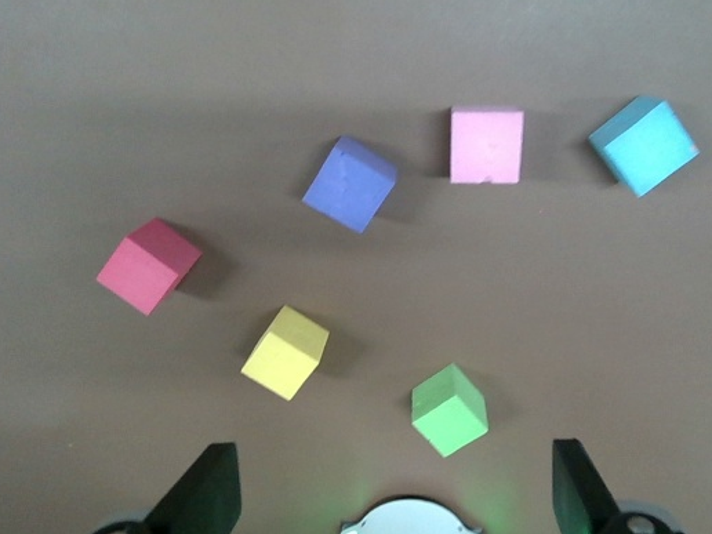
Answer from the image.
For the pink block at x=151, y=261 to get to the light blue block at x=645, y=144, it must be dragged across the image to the right.
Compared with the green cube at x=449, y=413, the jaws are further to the left in the image.
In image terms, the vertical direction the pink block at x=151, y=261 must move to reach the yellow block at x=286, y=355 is down.
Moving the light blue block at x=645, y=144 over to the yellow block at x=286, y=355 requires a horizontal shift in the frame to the left.
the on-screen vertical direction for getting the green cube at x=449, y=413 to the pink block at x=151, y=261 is up
